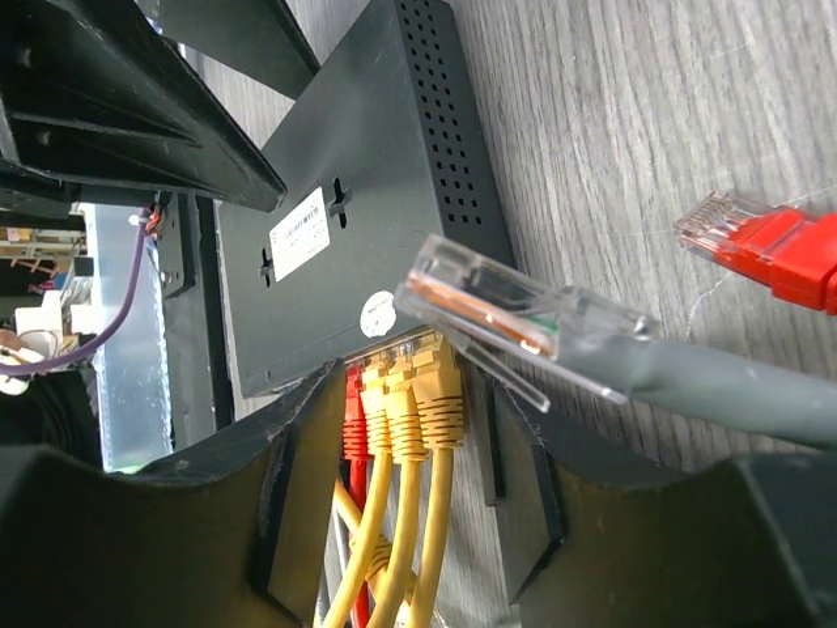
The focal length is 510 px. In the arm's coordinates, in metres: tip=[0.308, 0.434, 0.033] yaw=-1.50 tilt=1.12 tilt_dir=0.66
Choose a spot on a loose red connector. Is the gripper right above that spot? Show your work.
Loose red connector: at (773, 255)
Spot straight below the gripper: (412, 375)
Offset right in the picture ≈ 0.089 m
Offset up in the picture ≈ 0.029 m
Picture right, in the arm's axes = (cos(yaw), sin(yaw)) = (cos(-1.50), sin(-1.50)) = (0.071, -0.997)
Picture up, in the arm's axes = (-sin(yaw), cos(yaw)) = (0.997, 0.071)
Move = offset right × picture right + offset up × picture up = 0.089 × (0.071, -0.997) + 0.029 × (0.997, 0.071) = (0.035, -0.087) m
New position = tip + move = (0.308, 0.434) + (0.035, -0.087) = (0.343, 0.347) m
Length of the move = √(0.035² + (-0.087)²) = 0.094 m
Lined up (within 0.02 m)? 0.094 ≥ 0.02, so no
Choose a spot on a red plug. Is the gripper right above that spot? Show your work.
Red plug: at (355, 424)
Spot straight below the gripper: (412, 375)
Offset right in the picture ≈ -0.028 m
Offset up in the picture ≈ -0.020 m
Picture right, in the arm's axes = (cos(yaw), sin(yaw)) = (cos(-1.50), sin(-1.50)) = (0.071, -0.997)
Picture up, in the arm's axes = (-sin(yaw), cos(yaw)) = (0.997, 0.071)
Move = offset right × picture right + offset up × picture up = -0.028 × (0.071, -0.997) + (-0.020) × (0.997, 0.071) = (-0.022, 0.026) m
New position = tip + move = (0.308, 0.434) + (-0.022, 0.026) = (0.286, 0.460) m
Length of the move = √((-0.022)² + 0.026²) = 0.034 m
Lined up (within 0.02 m)? 0.034 ≥ 0.02, so no
